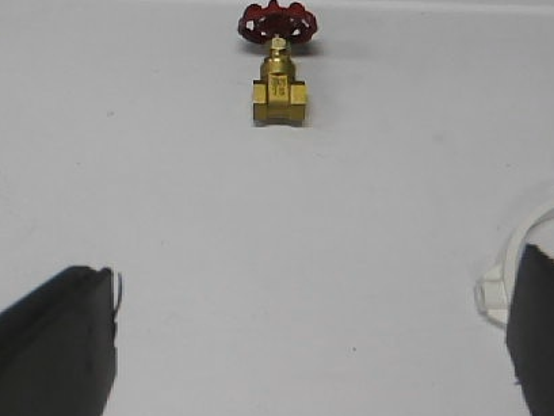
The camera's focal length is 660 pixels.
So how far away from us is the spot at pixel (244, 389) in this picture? 35.5 cm
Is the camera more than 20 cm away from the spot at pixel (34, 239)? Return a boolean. True
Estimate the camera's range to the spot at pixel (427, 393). 35.6 cm
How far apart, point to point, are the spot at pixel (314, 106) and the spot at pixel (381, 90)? 4.8 cm
